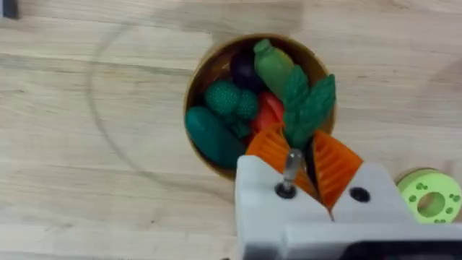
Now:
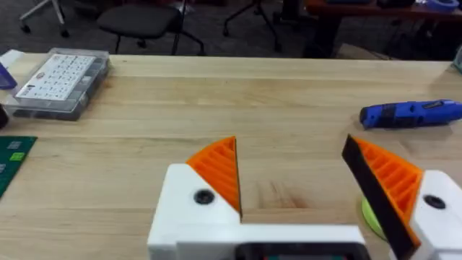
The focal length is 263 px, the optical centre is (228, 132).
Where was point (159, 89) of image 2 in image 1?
[148, 126]
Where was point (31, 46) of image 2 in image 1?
out of view
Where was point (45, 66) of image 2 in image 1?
out of view
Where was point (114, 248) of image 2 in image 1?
out of view
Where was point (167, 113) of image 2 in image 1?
[162, 161]
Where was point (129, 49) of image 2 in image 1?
out of view
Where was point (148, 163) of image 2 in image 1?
[140, 228]
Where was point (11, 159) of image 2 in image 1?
out of view
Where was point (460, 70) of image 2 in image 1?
out of view
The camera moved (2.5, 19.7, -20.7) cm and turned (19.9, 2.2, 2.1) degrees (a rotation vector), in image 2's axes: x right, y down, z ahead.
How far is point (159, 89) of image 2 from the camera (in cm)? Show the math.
Same point in image 1: (148, 126)
Lens distortion: small
With the camera's turn undone = (148, 126) rotated by (-19.9, -2.2, -2.1) degrees = (133, 224)
Shift in y = 224 − 89 = 135 px
Pixels from centre = 224 − 132 = 92 px
Depth = (focal length × move down − pixels from centre × move ahead) / shift = (263 × 19.7 − 92 × (-20.7)) / 135 = (5181.1 − (-1904.4)) / 135 = 7085.5 / 135 = 52.5 cm
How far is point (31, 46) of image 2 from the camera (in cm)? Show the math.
Same point in image 1: out of view, so can't triangulate
Estimated depth ≈ 225.0 cm
